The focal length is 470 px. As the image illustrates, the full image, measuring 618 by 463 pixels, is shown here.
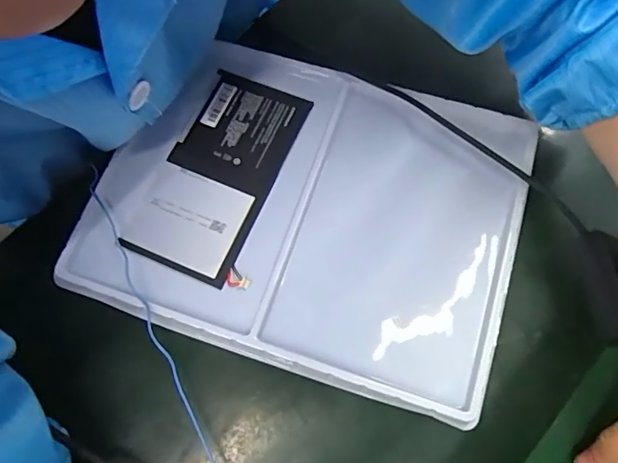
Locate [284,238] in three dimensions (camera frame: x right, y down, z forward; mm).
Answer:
(-19, 6, 366)

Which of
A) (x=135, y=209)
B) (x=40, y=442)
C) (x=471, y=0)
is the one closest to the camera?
(x=40, y=442)

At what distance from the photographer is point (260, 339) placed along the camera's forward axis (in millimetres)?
333

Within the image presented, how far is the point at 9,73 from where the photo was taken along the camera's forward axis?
209 mm

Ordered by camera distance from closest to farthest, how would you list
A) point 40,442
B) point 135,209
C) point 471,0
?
point 40,442 < point 471,0 < point 135,209

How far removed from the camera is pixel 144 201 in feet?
1.229

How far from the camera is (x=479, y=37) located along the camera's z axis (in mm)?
314

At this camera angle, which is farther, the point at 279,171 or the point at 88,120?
the point at 279,171

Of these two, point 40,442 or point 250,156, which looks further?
point 250,156

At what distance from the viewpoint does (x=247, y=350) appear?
13.18 inches

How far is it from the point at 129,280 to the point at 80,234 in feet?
0.184

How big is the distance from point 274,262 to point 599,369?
0.810 feet

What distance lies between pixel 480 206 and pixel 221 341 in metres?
0.219

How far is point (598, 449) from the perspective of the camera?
0.285 meters

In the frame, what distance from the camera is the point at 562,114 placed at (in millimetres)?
302

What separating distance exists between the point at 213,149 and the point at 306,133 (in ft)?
0.260

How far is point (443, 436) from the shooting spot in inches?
12.52

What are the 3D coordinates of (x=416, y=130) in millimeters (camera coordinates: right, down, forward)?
(89, -84, 390)

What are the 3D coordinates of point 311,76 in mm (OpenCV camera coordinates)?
(2, -132, 399)

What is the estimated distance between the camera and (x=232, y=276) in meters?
0.354

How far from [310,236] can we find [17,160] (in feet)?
0.714

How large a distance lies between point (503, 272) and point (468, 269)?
0.95 inches

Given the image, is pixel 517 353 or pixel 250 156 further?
pixel 250 156
